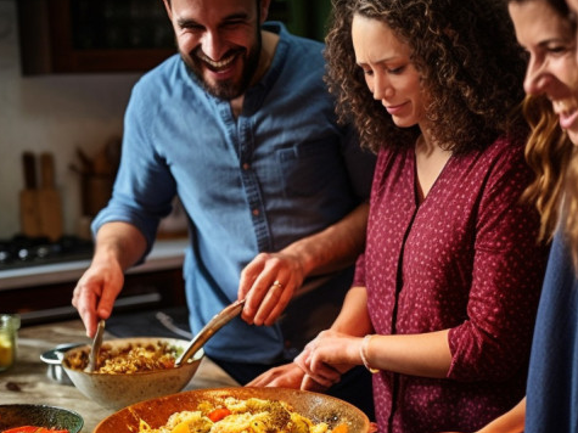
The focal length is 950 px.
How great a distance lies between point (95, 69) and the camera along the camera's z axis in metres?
4.37

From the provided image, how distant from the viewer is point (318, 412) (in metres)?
1.78

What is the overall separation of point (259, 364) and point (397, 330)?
792 mm

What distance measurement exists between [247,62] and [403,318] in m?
0.91

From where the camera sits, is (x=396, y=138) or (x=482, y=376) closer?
(x=482, y=376)

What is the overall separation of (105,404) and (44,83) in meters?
3.00

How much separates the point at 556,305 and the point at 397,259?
0.53 meters

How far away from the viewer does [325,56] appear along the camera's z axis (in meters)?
2.26

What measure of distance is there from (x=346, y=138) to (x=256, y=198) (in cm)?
30

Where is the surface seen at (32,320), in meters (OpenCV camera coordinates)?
(-1.04, 0.42, 3.90)

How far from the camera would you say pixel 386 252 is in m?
2.06

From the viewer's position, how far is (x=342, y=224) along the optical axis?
254cm

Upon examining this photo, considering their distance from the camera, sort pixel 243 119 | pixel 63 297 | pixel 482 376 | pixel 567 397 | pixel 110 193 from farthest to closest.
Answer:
pixel 110 193, pixel 63 297, pixel 243 119, pixel 482 376, pixel 567 397

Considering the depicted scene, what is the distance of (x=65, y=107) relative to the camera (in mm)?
4752

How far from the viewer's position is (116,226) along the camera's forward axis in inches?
107

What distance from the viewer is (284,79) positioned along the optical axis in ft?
8.74

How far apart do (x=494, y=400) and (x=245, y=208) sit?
3.38ft

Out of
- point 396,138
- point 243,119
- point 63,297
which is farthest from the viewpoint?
point 63,297

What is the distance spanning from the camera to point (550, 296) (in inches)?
60.6

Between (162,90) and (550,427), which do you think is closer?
(550,427)

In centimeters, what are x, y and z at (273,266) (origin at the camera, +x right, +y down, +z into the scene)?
(-4, 12, 221)

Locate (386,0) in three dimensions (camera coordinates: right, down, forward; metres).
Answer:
(0.19, -0.43, 1.90)

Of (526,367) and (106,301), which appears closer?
(526,367)
